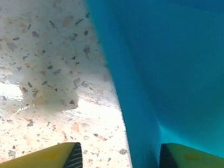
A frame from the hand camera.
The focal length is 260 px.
### Relative to the gripper's current aim, how far over and up or down is the plane at (x=215, y=56) in centimeters? Roughly is fine. Leave out the unit. Positive means right and up.
[4, 3]

### Measured only along the gripper's pointing direction, how far away from the fingertips is the plane at (x=215, y=56) in centimeters? Roughly is fine. Leave out the unit.
3

